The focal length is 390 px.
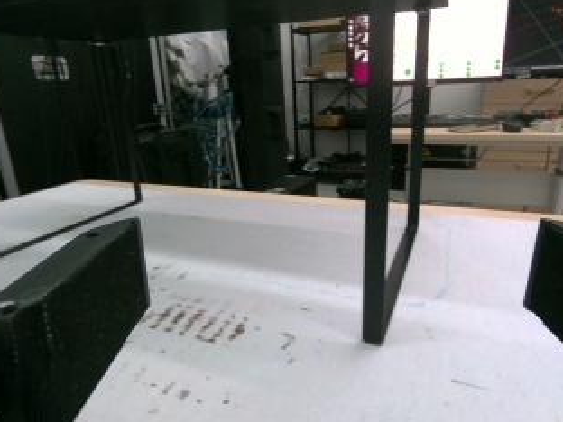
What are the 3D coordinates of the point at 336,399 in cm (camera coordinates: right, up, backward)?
(2.7, -9.1, -18.8)

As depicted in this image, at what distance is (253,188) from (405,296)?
2418 millimetres

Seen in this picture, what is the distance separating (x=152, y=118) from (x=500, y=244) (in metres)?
2.413

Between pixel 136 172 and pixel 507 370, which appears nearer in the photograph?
pixel 507 370

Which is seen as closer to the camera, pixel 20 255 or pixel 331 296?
pixel 331 296

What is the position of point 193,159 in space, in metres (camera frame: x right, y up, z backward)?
(-0.491, 0.291, -2.240)

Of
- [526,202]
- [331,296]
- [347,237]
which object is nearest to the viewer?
[331,296]

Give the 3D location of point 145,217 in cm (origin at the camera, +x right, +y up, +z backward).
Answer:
(-16.1, -0.7, -47.5)

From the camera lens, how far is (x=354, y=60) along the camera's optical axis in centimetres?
162.3

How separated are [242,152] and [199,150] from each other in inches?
16.53

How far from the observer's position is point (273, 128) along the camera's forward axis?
2.583 metres

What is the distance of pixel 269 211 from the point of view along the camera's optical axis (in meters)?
0.468

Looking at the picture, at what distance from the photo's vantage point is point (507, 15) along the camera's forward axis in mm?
1350

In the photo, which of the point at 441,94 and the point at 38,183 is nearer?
the point at 38,183

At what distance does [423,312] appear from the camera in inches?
9.87

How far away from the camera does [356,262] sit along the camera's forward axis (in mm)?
327

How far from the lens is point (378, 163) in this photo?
0.185m

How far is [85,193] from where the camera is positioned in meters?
0.598

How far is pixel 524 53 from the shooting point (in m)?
1.396

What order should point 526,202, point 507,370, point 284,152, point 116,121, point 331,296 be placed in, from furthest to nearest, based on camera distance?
1. point 284,152
2. point 526,202
3. point 116,121
4. point 331,296
5. point 507,370

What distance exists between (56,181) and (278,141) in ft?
4.318

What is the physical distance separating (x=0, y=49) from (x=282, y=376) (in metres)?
2.063

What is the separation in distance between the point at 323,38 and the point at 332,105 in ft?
1.786
